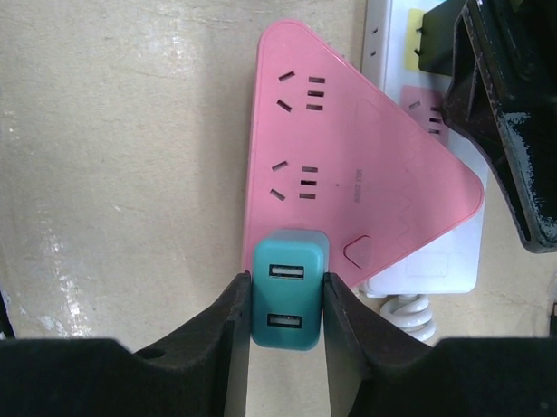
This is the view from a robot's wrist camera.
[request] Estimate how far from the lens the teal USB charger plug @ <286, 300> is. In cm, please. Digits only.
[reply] 13.3
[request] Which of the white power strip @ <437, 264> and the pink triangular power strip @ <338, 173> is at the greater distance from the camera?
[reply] white power strip
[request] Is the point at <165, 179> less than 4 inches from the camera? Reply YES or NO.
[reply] NO
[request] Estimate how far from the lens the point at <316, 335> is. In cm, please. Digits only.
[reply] 13.3
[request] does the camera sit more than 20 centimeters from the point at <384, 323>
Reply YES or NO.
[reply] NO
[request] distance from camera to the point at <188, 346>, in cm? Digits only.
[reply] 7.7
